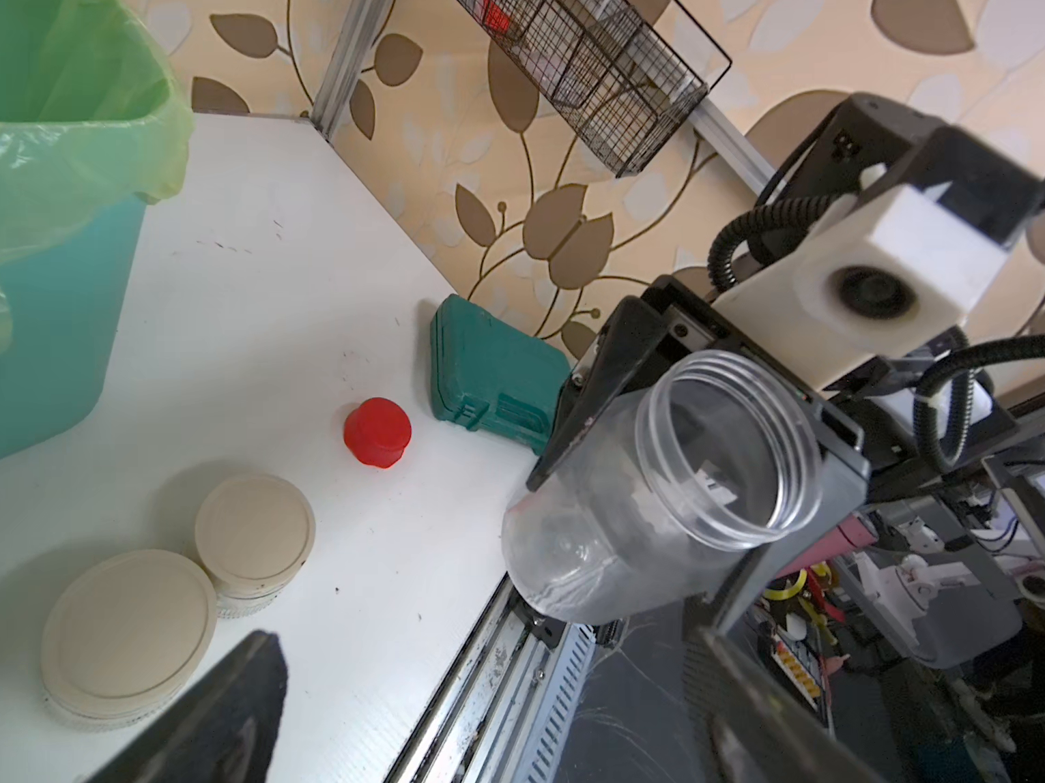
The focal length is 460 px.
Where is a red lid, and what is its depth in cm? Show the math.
Pixel: (379, 422)
Edges: (358, 407), (399, 458)
Apparent span = sqrt((399 - 358)**2 + (458 - 407)**2) = 65 px
Physical span ~ 6.6 cm
Depth = focal length * physical span / apparent span = 460 * 6.6 / 65 = 46.7 cm
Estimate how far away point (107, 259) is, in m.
0.243
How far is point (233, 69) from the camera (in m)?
0.657
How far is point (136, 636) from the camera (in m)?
0.252
